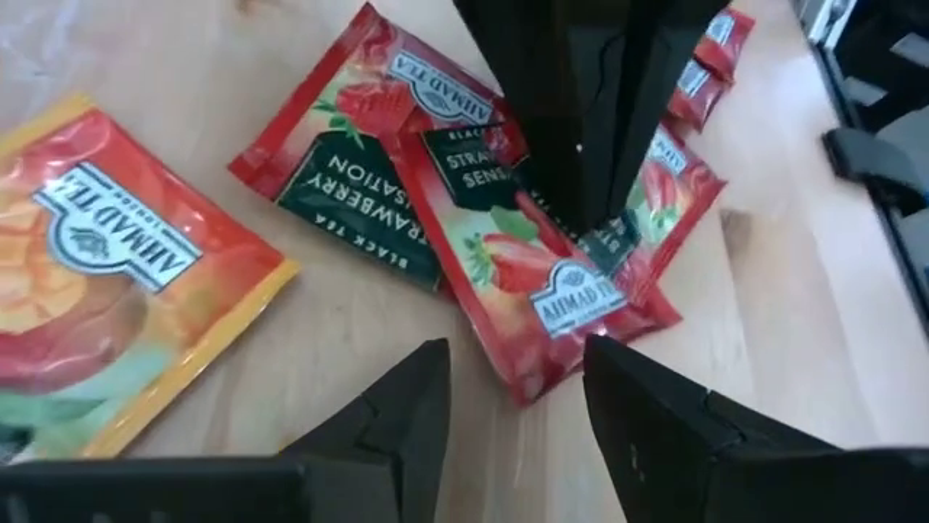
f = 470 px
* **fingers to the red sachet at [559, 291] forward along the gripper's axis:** 1.5 centimetres
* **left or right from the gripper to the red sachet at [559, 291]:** right
